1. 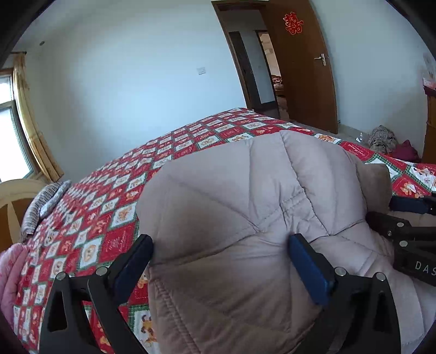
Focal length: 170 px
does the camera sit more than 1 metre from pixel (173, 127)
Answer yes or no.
Yes
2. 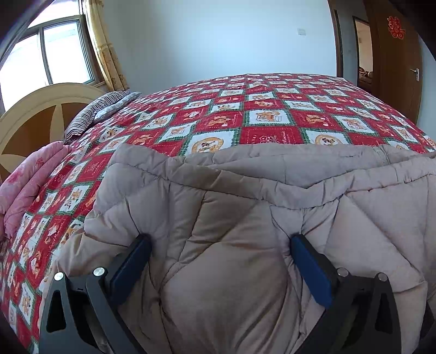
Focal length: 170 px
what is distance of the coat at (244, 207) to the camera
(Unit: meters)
Approximately 0.10 metres
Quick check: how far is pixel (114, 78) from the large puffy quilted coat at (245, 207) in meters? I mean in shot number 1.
Approximately 2.19 metres
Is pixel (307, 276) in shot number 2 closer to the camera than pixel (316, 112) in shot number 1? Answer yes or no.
Yes
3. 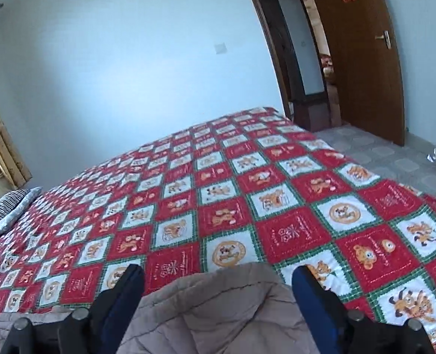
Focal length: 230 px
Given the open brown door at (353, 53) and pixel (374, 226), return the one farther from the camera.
The open brown door at (353, 53)
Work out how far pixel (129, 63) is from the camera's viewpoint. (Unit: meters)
Approximately 1.76 metres
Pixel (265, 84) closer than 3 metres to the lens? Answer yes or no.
Yes
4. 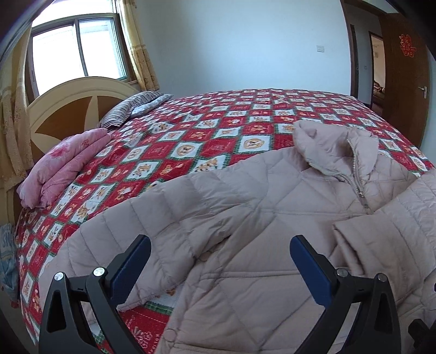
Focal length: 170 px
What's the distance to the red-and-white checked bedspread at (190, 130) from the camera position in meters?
Approximately 0.56 metres
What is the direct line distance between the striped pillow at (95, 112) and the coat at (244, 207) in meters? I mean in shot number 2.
Approximately 1.23 metres
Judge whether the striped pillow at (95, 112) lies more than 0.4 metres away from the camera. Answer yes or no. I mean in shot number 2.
Yes
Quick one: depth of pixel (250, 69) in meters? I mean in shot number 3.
Approximately 1.93 metres
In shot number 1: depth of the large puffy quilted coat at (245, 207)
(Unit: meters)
Approximately 0.11 metres
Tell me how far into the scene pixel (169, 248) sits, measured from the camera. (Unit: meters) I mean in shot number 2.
Approximately 0.10 metres
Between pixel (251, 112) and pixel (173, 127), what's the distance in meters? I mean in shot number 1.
Approximately 1.27 metres
